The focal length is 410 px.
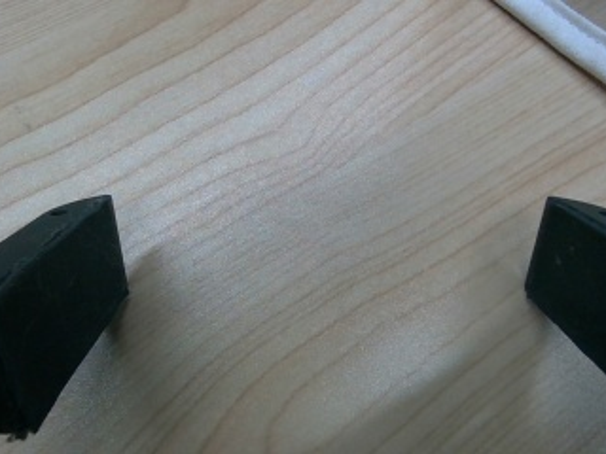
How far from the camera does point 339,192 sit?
0.349ft

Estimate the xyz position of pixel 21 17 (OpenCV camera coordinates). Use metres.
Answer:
(-0.085, -0.064, 0.124)

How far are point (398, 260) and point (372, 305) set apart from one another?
0.043 feet

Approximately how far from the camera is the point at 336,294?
97 mm

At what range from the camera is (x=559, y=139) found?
0.114m

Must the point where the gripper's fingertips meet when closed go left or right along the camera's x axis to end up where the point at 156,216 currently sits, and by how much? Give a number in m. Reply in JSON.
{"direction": "left", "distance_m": 0.041}

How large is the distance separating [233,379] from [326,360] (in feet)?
0.068

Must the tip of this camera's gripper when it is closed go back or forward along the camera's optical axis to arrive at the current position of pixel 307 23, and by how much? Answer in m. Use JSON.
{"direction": "forward", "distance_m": 0.019}

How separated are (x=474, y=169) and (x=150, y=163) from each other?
0.282 feet

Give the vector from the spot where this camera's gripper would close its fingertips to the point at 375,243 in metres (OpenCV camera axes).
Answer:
(0.014, 0.009, -0.006)

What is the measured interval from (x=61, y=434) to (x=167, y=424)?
0.071ft

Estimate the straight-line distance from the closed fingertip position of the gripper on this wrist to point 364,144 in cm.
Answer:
2.2

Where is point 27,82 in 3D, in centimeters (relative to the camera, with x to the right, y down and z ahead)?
(-7.8, -4.1, 11.5)

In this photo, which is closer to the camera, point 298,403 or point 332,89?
point 298,403

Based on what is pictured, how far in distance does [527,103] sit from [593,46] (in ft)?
0.082

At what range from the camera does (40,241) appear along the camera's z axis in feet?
0.209

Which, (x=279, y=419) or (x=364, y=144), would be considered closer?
(x=279, y=419)

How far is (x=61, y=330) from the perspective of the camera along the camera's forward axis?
0.065 meters

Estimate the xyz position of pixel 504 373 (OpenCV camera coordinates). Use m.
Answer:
(0.045, 0.033, 0.091)

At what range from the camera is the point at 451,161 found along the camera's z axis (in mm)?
111

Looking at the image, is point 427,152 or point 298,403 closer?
point 298,403

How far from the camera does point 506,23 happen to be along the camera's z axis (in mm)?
129

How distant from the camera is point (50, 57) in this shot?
119mm

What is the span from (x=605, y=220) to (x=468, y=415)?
0.048 m

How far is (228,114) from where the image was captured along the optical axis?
0.373 feet
